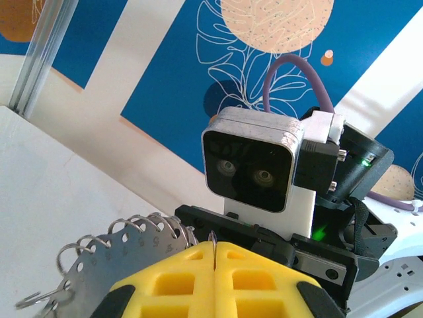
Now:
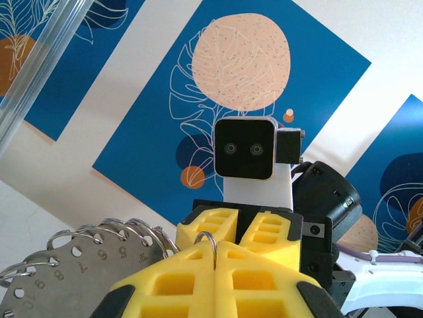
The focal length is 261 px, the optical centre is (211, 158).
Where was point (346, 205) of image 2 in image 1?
moved
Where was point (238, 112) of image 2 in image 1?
[270, 55]
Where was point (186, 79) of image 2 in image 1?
[214, 17]
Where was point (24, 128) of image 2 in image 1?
[53, 76]
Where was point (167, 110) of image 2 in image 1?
[194, 54]
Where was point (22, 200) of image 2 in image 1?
[58, 146]
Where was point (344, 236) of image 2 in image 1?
[374, 189]
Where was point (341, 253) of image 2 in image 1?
[378, 203]
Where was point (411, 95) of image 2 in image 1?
out of view
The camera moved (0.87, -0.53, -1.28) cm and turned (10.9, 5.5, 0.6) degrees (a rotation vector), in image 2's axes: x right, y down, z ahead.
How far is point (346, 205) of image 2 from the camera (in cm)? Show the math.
In image 1: it moved, so can't triangulate
Estimated depth ≈ 23.3 cm
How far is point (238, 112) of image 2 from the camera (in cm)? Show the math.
In image 1: (270, 55)
Lens distortion: small
Corrected for the turn = (270, 55) rotated by (-10.9, -5.5, -0.6) degrees = (241, 110)
Parallax in x = 241 - 238 = 3 px, too small to triangulate
Estimated depth ≈ 64.5 cm
